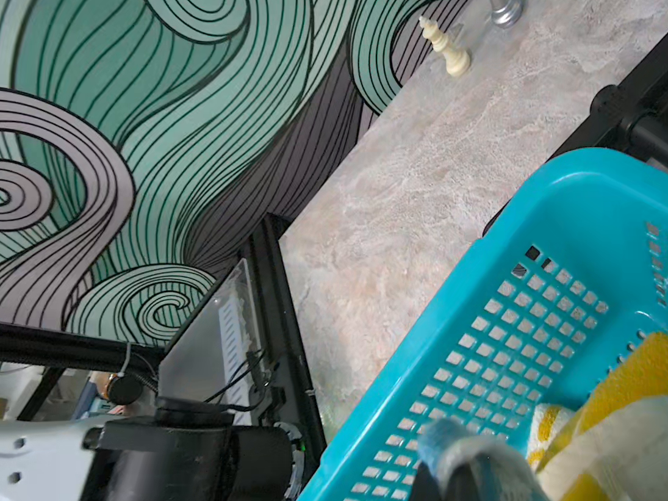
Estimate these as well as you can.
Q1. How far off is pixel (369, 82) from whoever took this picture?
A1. Roughly 519 mm from the viewpoint.

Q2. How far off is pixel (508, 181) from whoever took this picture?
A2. Roughly 310 mm from the viewpoint.

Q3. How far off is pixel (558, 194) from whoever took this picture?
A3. Roughly 171 mm from the viewpoint.

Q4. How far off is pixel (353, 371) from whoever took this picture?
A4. Roughly 378 mm from the viewpoint.

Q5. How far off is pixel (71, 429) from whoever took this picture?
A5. Roughly 309 mm from the viewpoint.

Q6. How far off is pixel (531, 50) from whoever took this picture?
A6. Roughly 335 mm from the viewpoint.

